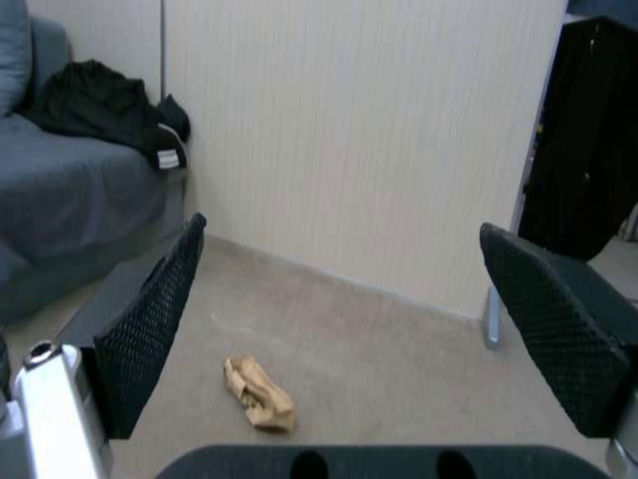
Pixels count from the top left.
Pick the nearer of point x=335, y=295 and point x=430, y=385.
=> point x=430, y=385
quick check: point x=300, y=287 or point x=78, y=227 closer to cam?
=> point x=78, y=227
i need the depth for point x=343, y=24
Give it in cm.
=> 106
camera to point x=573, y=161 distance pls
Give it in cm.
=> 103
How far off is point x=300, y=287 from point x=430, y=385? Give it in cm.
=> 49
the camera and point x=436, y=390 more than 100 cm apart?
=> nope
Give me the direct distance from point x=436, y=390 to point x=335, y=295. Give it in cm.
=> 42
